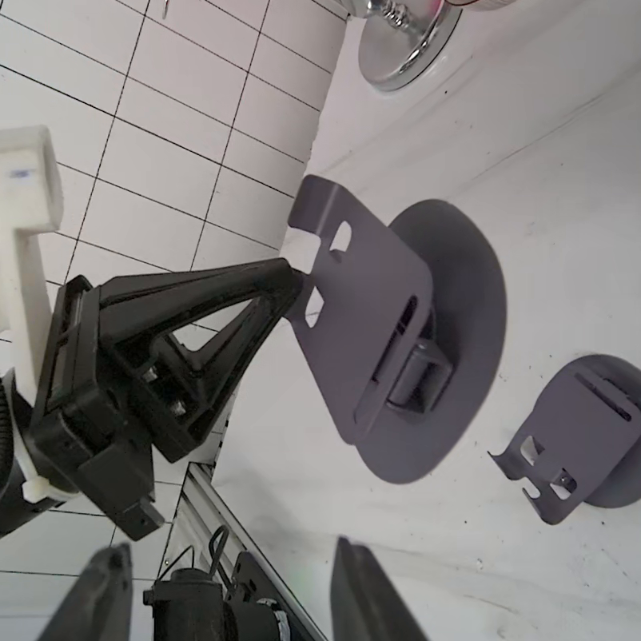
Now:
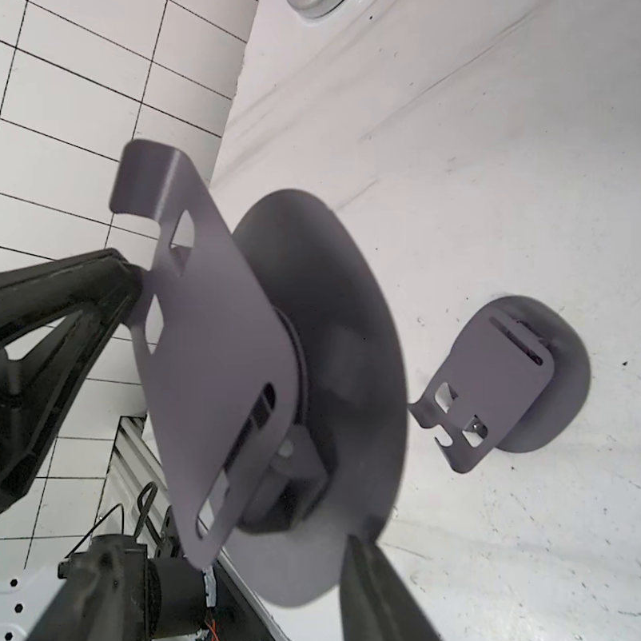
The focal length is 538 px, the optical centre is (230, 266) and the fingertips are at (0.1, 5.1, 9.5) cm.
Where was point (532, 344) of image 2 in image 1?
[620, 400]
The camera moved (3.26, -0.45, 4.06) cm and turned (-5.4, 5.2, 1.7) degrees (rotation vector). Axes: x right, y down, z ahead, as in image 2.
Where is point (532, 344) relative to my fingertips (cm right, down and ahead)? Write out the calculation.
Match in image 1: (620, 400)
Lens distortion: small, but non-square pixels can throw off triangulation
Estimated depth: about 30.3 cm
Right of the camera: about 17.1 cm
Down from the camera: about 4.1 cm
Offset = (right, down, depth) - fingertips = (17.1, 4.1, 30.3) - (0.1, 5.1, 9.5) = (17.0, -1.0, 20.8) cm
Would the fingertips close on that exact spot? no
